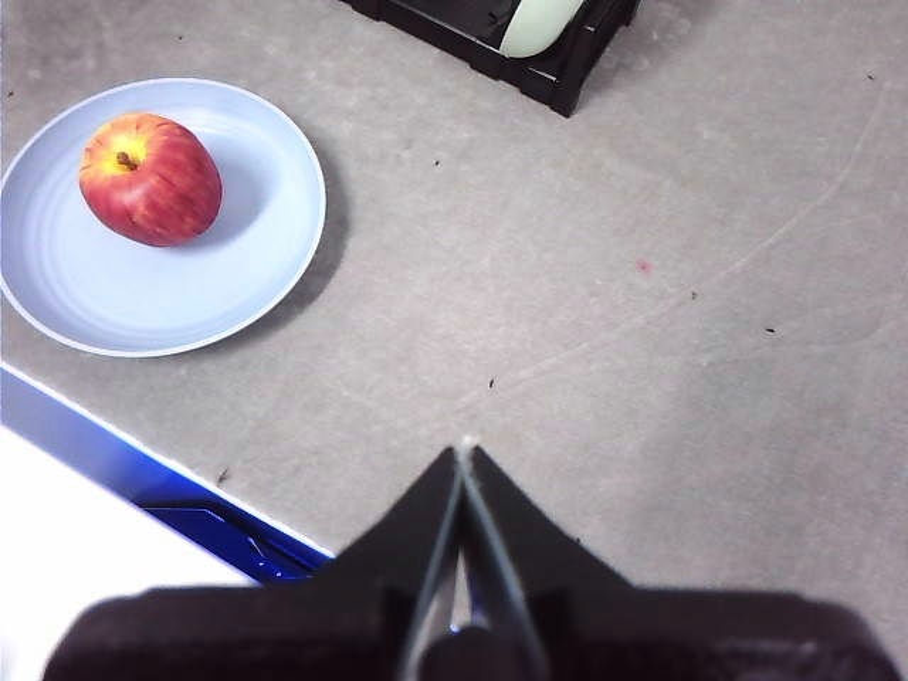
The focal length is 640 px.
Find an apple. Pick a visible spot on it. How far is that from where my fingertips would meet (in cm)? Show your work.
Where the fingertips would meet: pixel (464, 461), depth ~ 13.4 cm
Apple: pixel (149, 180), depth ~ 34.0 cm
Ahead = object depth - fingertip depth = 34.0 - 13.4 = 20.6 cm
Right of the fingertips ~ -16.7 cm
Down from the fingertips ~ -10.9 cm
Total distance = sqrt(ahead**2 + right**2 + down**2) = sqrt(20.6**2 + (-16.7)**2 + (-10.9)**2) = 28.7 cm
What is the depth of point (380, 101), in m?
0.465
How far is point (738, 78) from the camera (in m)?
0.489
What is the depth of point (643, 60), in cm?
49.1
